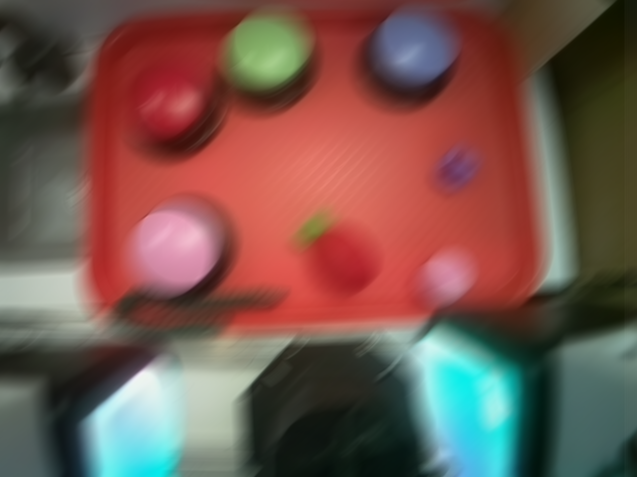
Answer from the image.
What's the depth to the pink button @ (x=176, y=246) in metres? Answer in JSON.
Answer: {"result_m": 0.265}
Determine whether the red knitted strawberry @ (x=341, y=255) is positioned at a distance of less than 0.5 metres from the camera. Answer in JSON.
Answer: {"result": true}
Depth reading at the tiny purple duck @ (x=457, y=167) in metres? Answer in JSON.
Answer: {"result_m": 0.281}
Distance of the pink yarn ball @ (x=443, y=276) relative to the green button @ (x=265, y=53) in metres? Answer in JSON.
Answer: {"result_m": 0.240}
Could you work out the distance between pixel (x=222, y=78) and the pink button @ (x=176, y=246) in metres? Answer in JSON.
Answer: {"result_m": 0.167}
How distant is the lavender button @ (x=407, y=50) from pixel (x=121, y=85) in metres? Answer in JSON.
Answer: {"result_m": 0.271}
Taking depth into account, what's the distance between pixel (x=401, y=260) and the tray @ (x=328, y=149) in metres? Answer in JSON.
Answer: {"result_m": 0.123}
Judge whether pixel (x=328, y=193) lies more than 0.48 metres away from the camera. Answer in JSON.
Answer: {"result": false}
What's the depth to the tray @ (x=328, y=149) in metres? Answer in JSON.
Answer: {"result_m": 0.306}
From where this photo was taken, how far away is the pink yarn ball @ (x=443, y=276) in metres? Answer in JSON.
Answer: {"result_m": 0.264}
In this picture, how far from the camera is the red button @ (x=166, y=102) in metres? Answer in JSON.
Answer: {"result_m": 0.269}
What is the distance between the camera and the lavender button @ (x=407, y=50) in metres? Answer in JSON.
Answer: {"result_m": 0.277}
